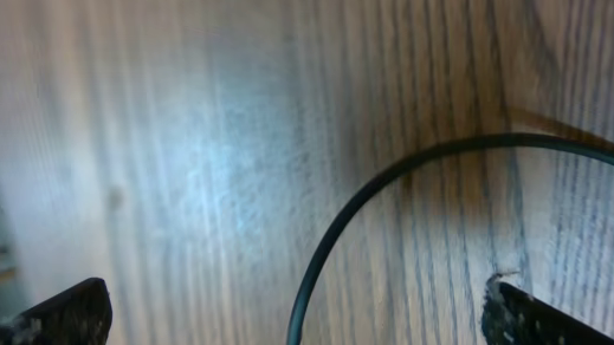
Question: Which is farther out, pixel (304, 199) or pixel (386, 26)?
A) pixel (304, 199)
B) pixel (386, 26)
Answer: A)

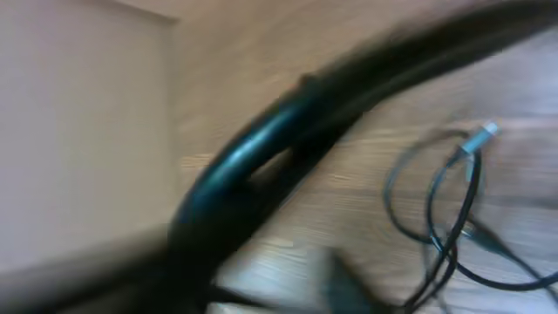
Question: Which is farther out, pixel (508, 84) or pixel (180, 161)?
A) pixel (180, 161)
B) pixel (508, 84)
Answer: A)

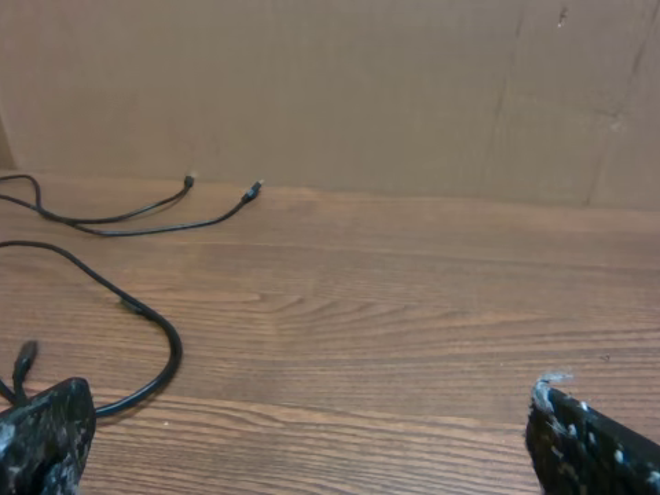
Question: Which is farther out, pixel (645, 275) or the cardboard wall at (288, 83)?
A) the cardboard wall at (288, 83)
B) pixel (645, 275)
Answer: A)

